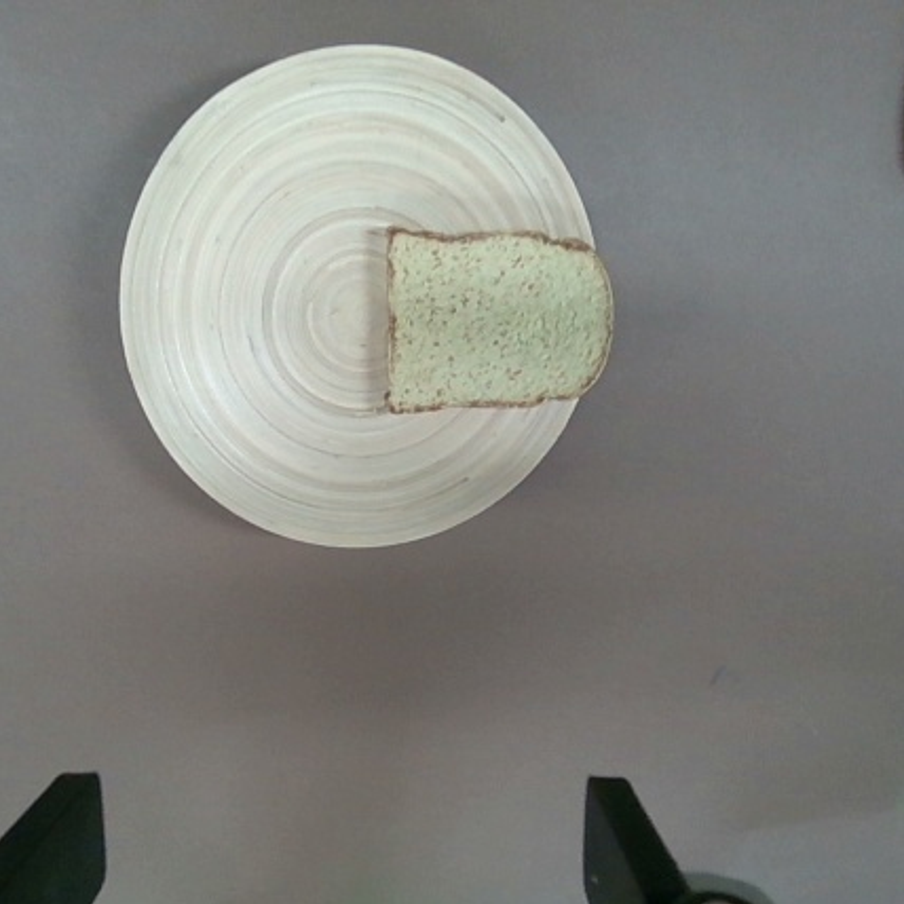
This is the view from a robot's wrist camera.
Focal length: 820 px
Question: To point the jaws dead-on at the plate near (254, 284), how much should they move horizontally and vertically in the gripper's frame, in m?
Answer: 0.078m left and 0.176m up

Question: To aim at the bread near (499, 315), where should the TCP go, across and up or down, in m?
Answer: 0.076m right and 0.158m up

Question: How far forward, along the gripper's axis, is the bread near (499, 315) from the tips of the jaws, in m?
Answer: 0.371m

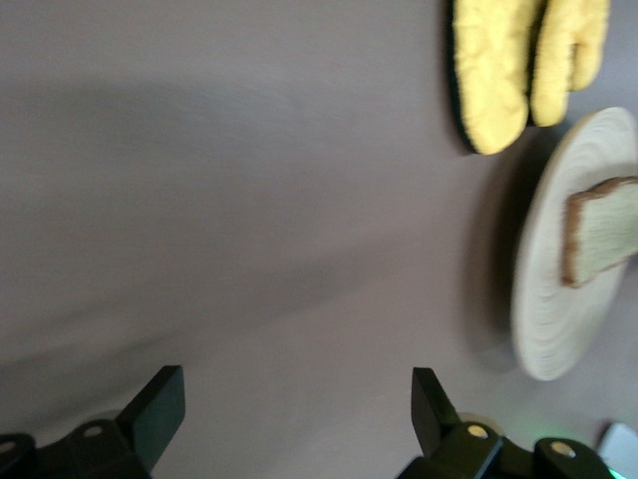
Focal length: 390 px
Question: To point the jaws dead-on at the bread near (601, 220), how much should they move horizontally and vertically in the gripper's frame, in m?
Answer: 0.331m right and 0.065m up

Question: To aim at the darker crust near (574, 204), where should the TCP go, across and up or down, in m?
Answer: 0.279m right and 0.083m up

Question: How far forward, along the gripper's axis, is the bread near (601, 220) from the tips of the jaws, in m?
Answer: 0.283m

